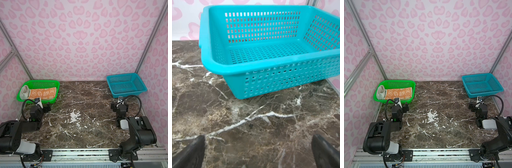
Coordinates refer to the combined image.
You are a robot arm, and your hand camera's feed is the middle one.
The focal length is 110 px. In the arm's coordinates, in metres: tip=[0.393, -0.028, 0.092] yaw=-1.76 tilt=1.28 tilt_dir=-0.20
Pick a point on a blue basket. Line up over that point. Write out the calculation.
Blue basket: pixel (271, 82)
Where the gripper would land: (254, 164)
Offset right in the picture ≈ 0.028 m
Offset up in the picture ≈ 0.104 m
Picture right, in the arm's axes = (cos(yaw), sin(yaw)) = (cos(-1.76), sin(-1.76)) = (-0.188, -0.982)
Picture up, in the arm's axes = (-sin(yaw), cos(yaw)) = (0.982, -0.188)
Move = offset right * picture right + offset up * picture up = 0.028 * (-0.188, -0.982) + 0.104 * (0.982, -0.188) = (0.097, -0.047) m
Goal = tip + move = (0.393, -0.028) + (0.097, -0.047) = (0.490, -0.075) m
Length of the move = sqrt(0.097^2 + (-0.047)^2) = 0.108 m
Lined up to begin with (within 0.02 m)? 0.108 >= 0.02, so no
